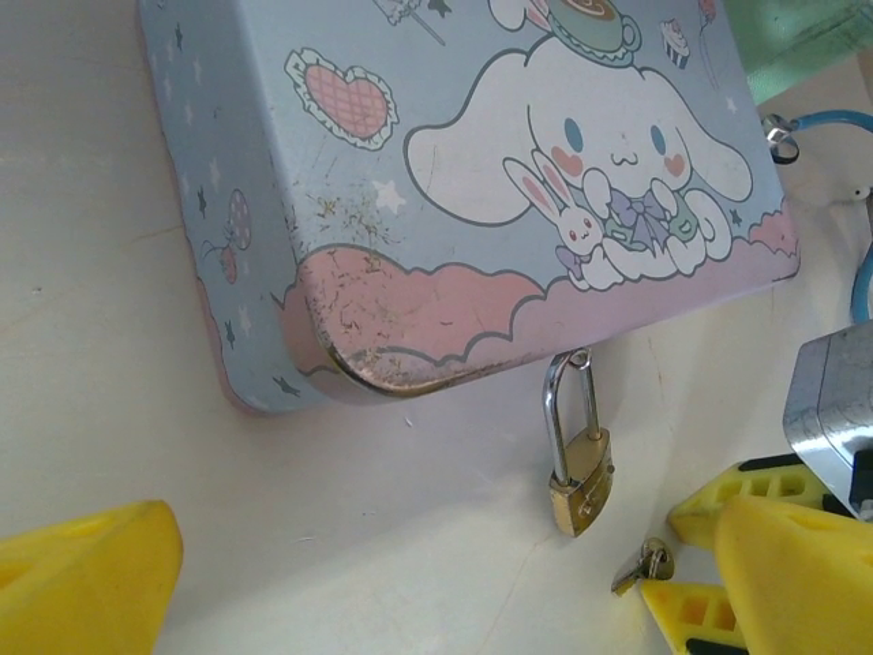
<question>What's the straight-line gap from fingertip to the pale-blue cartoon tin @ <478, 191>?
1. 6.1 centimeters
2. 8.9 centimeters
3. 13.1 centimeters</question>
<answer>1</answer>
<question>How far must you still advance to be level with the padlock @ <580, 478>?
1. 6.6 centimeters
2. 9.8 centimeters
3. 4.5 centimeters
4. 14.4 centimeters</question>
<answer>1</answer>
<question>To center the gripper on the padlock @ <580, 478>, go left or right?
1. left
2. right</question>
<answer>2</answer>
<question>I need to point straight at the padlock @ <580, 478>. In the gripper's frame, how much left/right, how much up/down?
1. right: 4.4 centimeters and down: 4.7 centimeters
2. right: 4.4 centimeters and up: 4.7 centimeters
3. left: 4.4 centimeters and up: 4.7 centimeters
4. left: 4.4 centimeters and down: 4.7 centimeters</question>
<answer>1</answer>
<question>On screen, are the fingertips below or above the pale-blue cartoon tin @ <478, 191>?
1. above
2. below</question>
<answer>2</answer>
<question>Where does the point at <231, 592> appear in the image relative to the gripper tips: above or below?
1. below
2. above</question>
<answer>1</answer>
